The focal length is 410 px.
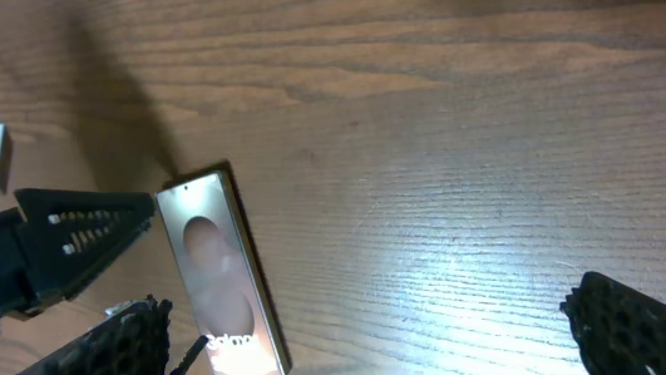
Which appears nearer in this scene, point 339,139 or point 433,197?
point 433,197

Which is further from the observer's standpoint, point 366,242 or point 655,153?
point 366,242

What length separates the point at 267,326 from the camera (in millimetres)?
307

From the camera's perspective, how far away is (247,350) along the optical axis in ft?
1.05

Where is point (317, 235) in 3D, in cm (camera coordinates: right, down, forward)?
(-1.0, 3.2, 28.0)

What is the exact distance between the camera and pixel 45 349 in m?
0.47

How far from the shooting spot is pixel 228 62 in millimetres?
290

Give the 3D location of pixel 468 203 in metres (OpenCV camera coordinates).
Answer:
(0.078, 0.009, 0.230)

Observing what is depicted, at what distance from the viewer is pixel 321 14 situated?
9.87 inches

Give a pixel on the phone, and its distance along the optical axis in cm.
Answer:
(221, 279), 31.8 cm

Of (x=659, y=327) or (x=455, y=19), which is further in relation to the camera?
(x=455, y=19)

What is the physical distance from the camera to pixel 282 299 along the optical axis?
11.98 inches

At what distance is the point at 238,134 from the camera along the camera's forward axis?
0.973 ft

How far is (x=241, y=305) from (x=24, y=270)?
13.6 centimetres

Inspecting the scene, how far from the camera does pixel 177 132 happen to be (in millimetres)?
324

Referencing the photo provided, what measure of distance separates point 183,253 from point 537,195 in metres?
0.26

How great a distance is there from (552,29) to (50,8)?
41.0 centimetres

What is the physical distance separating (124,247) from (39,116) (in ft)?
0.63
